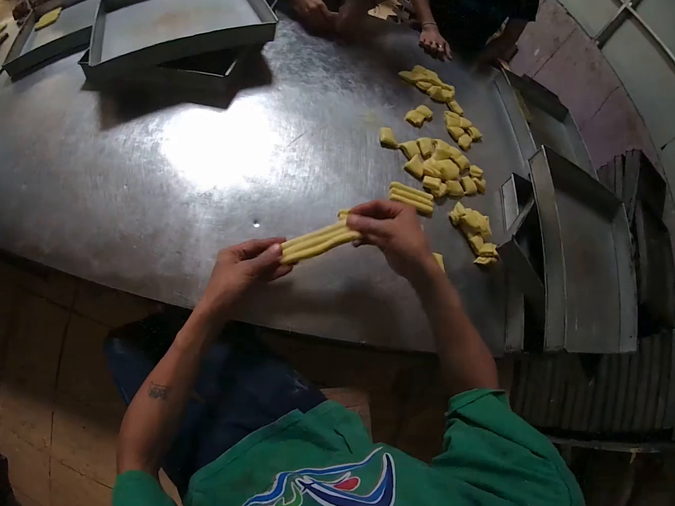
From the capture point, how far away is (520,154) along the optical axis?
758 millimetres

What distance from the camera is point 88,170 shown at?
0.438 m

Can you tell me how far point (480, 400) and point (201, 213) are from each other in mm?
503

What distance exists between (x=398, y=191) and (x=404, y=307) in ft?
0.714

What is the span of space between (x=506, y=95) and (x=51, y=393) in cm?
244.7

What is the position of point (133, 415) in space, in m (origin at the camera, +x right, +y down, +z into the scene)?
(-0.234, 0.198, 0.274)

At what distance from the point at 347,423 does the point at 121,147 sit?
64.2cm

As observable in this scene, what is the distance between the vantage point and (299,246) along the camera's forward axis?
1.396ft

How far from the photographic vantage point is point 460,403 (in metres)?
0.327

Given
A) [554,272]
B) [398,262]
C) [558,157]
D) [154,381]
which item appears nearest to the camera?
[154,381]

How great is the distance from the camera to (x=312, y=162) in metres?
0.571

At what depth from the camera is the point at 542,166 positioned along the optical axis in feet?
1.704

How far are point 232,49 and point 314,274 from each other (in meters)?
0.498

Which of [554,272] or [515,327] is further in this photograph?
[515,327]

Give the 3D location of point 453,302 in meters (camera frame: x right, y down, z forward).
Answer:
(0.148, 0.062, 0.374)

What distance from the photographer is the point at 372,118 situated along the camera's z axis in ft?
2.108

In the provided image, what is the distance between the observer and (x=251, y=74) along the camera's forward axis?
0.584 metres

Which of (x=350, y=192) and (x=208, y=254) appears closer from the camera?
(x=208, y=254)

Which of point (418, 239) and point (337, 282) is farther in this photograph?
point (337, 282)

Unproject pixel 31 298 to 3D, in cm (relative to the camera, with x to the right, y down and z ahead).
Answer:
(-144.7, 23.3, 93.5)

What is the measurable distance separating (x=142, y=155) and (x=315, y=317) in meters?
0.433

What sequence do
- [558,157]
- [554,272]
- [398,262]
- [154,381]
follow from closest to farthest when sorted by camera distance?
1. [154,381]
2. [398,262]
3. [554,272]
4. [558,157]

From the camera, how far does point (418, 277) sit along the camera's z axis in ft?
1.266
